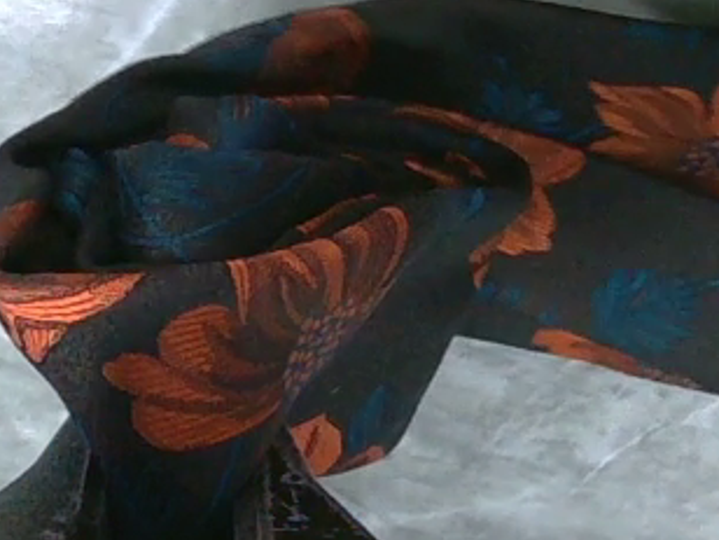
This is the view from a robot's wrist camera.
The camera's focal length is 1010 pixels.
Please tell me whether the point at x=152, y=349 or the point at x=535, y=40 is farther from the camera. point at x=535, y=40
How far does the camera sit from the point at x=155, y=513, in millimeters? Leave out the unit. 95
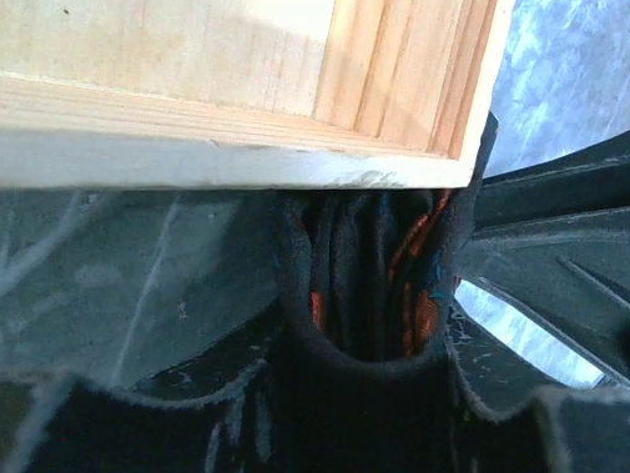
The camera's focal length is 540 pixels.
Please tell me whether the point at x=409, y=84 or the point at x=624, y=272 is farther from the camera. point at x=624, y=272
How far does the camera sit from the point at x=358, y=335, in millimeters? Leave out the unit. 114
